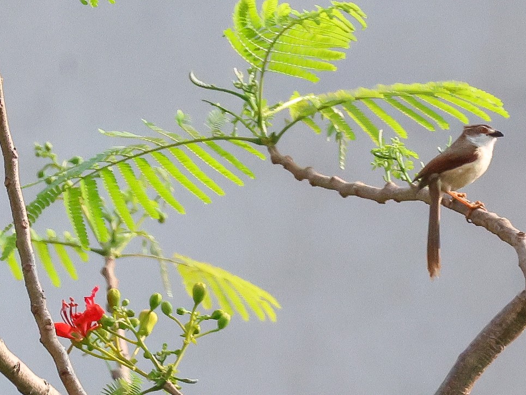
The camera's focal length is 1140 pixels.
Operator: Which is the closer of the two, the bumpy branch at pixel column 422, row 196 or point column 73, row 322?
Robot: Point column 73, row 322.
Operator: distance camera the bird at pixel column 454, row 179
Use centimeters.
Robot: Approx. 140.8 centimeters.
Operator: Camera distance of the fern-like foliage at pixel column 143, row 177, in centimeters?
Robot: Approx. 135.6 centimeters.
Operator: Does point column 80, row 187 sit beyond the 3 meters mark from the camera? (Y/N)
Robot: N.
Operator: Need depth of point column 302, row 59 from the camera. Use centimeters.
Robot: Approx. 136.7 centimeters.
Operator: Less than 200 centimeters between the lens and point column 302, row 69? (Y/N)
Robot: Y.
